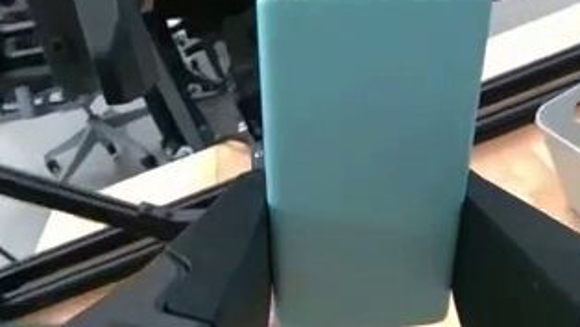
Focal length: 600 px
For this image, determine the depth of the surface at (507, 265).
Estimated at 3.1 inches.
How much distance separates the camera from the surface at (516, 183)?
20.1 inches, roughly.
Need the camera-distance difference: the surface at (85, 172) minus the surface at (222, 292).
Depth difference is 98.1 inches.
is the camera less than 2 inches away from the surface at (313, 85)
No.
